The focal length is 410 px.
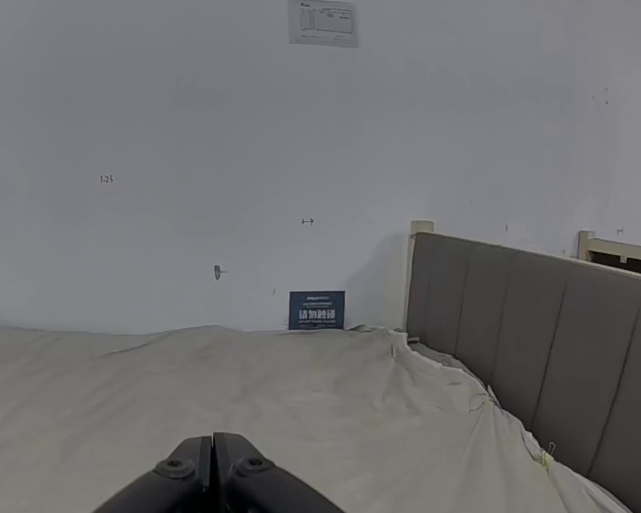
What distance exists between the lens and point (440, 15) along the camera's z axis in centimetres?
127.0

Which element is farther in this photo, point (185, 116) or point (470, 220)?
point (470, 220)

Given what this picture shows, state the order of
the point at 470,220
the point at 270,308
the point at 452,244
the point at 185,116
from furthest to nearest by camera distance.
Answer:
the point at 470,220 → the point at 270,308 → the point at 185,116 → the point at 452,244

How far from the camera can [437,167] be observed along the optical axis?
1.326m

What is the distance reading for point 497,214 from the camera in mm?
1406

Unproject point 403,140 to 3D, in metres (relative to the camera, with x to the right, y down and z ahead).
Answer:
(0.276, -0.367, 1.287)

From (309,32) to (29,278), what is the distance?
1187mm

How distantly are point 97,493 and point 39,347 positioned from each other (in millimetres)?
637

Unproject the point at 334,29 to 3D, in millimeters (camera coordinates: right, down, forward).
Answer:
(77, -717, 1191)

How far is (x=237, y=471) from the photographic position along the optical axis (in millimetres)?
80

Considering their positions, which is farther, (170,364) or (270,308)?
(270,308)

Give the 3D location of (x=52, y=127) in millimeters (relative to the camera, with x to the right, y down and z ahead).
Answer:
(-796, -407, 1016)

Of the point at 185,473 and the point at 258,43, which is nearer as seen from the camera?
the point at 185,473

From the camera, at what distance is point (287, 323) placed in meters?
1.264

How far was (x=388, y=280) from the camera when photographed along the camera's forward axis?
133.0cm

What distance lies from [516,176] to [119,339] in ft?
4.705

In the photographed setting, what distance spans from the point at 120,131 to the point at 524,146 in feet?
4.576

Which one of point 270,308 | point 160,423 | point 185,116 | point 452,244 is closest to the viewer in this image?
point 160,423

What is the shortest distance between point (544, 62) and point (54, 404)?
6.282 ft

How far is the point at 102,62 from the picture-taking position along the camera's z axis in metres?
1.030

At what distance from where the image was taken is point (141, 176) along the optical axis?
1.106 meters

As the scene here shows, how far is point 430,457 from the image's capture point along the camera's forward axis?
57.5cm

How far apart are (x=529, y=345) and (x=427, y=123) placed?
0.855 metres
